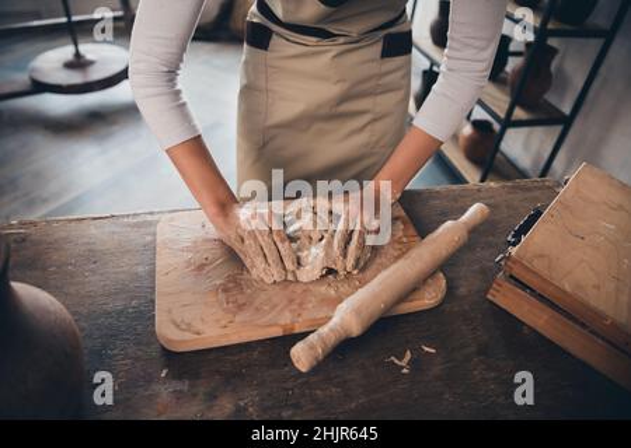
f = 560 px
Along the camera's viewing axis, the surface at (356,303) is 79.9 centimeters out.
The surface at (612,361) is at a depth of 80.1 centimeters.
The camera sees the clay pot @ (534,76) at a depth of 183.4 centimeters.
